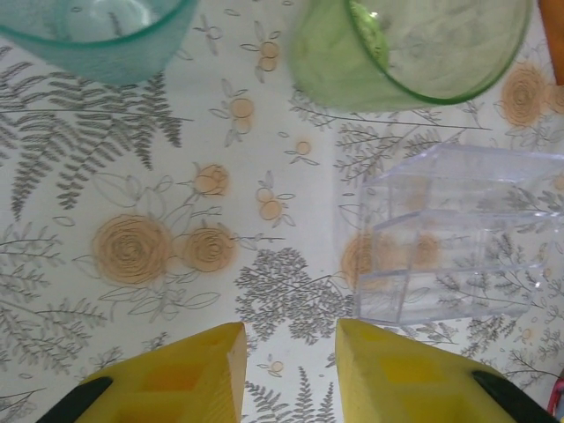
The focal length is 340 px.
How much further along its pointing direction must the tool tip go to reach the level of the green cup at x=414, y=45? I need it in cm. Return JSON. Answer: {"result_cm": 17.9}
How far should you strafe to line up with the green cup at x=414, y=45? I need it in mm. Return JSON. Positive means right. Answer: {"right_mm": 82}
